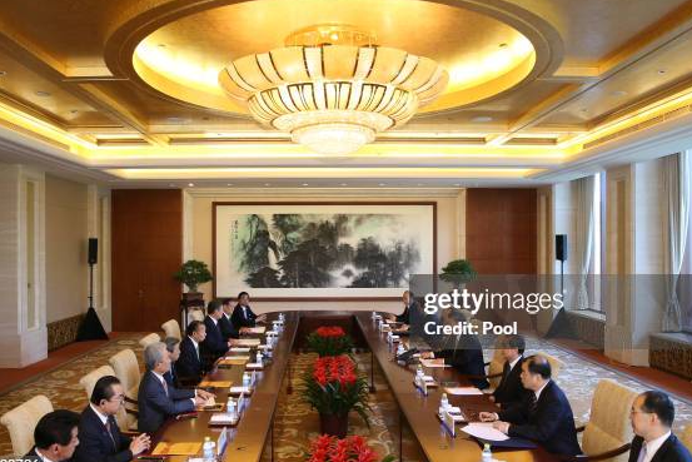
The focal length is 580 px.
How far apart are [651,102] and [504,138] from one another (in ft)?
7.29

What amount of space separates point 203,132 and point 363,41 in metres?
3.86

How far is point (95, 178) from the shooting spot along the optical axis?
35.3ft

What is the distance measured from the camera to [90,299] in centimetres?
1167

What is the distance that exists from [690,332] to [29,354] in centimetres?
1001

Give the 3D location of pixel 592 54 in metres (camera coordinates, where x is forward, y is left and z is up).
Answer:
(5.03, -2.13, 1.53)

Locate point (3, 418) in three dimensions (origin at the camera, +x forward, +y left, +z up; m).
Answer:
(3.28, 1.94, -1.06)

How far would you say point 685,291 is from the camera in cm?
866

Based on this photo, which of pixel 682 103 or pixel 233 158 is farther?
pixel 233 158

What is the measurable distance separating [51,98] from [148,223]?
661 cm

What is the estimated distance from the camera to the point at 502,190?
509 inches

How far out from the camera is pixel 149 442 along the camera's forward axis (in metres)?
3.54

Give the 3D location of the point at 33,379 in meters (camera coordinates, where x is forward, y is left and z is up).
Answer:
(7.99, 4.33, -2.06)

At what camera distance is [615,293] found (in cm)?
947

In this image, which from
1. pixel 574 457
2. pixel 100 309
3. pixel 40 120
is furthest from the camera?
pixel 100 309

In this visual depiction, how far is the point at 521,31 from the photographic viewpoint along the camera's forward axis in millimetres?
4217

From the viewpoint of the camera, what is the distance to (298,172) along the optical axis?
35.4 feet

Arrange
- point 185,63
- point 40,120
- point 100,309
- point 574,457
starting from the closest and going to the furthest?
point 574,457
point 185,63
point 40,120
point 100,309

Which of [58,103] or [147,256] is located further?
[147,256]

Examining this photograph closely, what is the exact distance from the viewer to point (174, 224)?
12.7 m

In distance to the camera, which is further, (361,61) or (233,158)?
(233,158)

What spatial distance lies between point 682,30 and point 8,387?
8.28 m

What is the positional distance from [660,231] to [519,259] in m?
4.17
